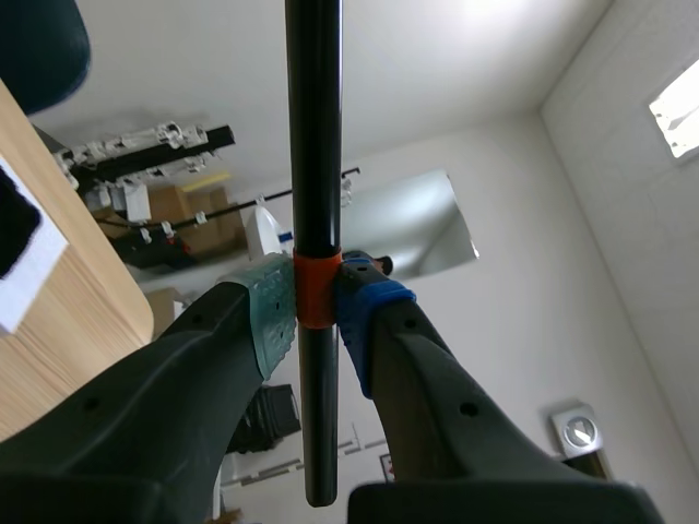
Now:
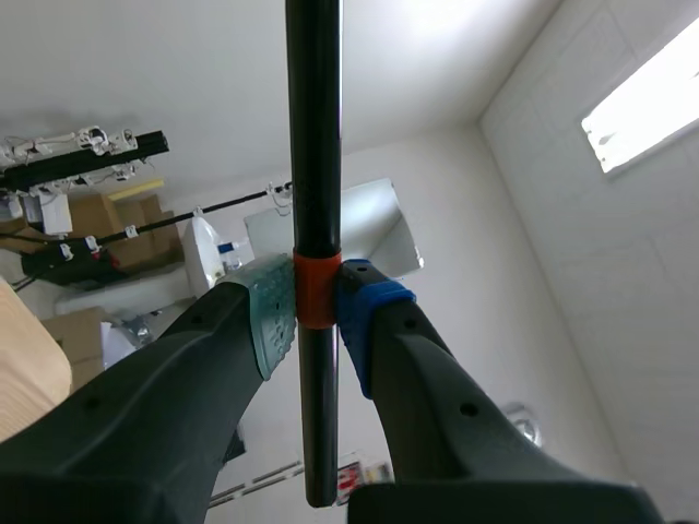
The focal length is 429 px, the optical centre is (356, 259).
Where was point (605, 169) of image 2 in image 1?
[676, 154]
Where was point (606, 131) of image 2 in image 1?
[677, 114]
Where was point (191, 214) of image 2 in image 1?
[254, 202]
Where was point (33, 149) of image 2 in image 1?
[120, 143]
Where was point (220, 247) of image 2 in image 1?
[280, 236]
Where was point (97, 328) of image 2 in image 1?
[171, 306]
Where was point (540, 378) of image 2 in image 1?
[600, 375]
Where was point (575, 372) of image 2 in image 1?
[640, 371]
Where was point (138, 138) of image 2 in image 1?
[208, 132]
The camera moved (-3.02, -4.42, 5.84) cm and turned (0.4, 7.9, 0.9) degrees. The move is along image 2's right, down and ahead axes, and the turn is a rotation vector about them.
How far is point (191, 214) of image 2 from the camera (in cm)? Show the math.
Match in image 1: (254, 202)
Lens distortion: small
Corrected for the turn = (254, 202) rotated by (-0.4, -7.9, -0.9) degrees = (188, 205)
Parallax in y = 205 − 214 = -9 px, too small to triangulate
Depth by eye ≈ 166.5 cm
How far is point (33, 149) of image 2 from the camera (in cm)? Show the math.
Match in image 1: (120, 143)
Lens distortion: small
Corrected for the turn = (120, 143) rotated by (-0.4, -7.9, -0.9) degrees = (35, 140)
Parallax in y = 140 − 149 = -9 px, too small to triangulate
Depth by eye ≈ 153.6 cm
